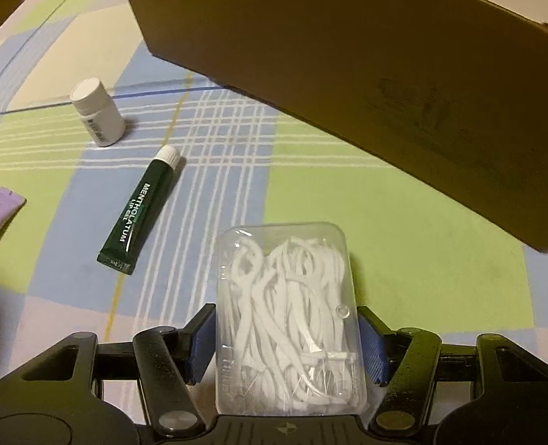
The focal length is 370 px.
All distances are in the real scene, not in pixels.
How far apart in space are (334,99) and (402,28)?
7.1 centimetres

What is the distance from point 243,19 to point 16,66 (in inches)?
13.49

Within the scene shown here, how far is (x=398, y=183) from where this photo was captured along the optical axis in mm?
202

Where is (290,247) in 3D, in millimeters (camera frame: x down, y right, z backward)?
(10, 6, -141)

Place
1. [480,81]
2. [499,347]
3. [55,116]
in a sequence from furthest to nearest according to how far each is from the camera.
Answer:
[55,116] > [480,81] > [499,347]

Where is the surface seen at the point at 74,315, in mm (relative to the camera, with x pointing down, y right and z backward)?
(52, -113, -183)

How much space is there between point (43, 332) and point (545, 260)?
289 millimetres

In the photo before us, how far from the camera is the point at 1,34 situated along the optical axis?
16.00 inches

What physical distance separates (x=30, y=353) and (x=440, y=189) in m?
0.254

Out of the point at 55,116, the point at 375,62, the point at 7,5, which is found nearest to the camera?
the point at 375,62

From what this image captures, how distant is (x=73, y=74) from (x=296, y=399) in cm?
34.7

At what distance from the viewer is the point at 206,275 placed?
0.188 meters

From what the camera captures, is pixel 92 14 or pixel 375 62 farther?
pixel 92 14

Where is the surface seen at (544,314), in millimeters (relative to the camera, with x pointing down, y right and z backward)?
(48, 141, -152)

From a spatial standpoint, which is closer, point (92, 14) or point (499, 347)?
point (499, 347)

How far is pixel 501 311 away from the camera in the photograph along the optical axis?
15.8 cm

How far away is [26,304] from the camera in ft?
0.621

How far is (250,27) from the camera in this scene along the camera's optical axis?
188mm

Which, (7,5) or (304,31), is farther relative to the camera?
(7,5)

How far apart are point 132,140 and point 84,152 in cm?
4.1

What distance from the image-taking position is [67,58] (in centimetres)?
32.2

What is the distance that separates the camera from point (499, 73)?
0.374 ft

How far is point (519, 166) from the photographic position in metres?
0.140
